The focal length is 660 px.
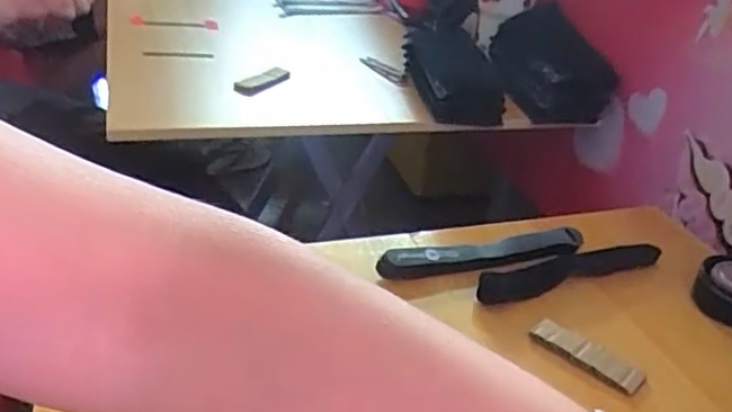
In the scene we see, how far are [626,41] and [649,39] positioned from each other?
5.1cm

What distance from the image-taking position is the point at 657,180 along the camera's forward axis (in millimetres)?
894

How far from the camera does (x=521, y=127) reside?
87.5 cm

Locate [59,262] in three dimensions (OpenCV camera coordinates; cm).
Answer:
(-9.4, 1.8, 21.3)

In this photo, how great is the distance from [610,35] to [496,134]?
0.857 ft

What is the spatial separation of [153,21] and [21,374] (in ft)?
3.599

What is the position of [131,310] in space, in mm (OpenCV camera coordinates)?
(-74, 33, 217)

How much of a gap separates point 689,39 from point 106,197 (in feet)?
2.585

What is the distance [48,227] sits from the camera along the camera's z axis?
21.5 centimetres

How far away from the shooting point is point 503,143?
2.961 feet

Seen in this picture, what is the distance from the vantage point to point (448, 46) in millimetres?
1010

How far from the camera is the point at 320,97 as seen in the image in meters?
1.022

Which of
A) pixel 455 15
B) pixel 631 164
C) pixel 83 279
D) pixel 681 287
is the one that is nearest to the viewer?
pixel 83 279

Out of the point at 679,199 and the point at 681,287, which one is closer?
the point at 681,287

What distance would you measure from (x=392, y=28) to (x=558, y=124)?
1.630 feet

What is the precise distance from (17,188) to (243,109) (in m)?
0.873

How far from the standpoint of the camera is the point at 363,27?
1.252 m

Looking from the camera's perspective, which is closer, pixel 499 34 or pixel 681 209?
pixel 681 209

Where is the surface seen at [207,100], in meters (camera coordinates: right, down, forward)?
(-0.246, -0.166, 1.070)

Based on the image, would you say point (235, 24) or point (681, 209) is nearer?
point (681, 209)

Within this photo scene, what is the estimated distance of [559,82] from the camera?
86.2cm

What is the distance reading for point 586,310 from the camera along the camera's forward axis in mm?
553

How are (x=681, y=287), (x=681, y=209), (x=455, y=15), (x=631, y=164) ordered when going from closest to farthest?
1. (x=681, y=287)
2. (x=681, y=209)
3. (x=631, y=164)
4. (x=455, y=15)
